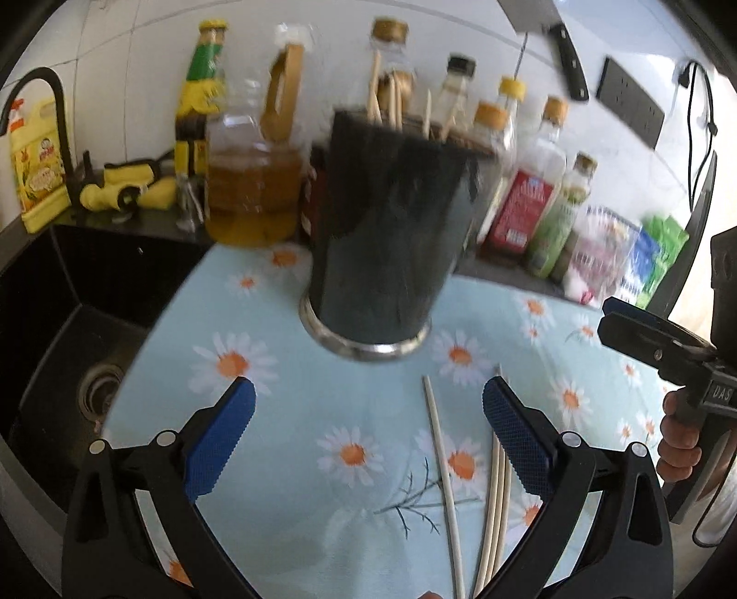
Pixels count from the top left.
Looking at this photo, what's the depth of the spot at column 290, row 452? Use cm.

Approx. 14.8 cm

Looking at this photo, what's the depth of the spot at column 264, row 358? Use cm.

Approx. 19.3 cm

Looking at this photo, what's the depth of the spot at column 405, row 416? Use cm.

Approx. 18.3 cm

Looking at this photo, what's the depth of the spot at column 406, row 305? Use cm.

Approx. 18.6 cm

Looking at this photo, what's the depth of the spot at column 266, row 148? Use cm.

Approx. 22.4 cm

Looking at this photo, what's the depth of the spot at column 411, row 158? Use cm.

Approx. 12.1 cm

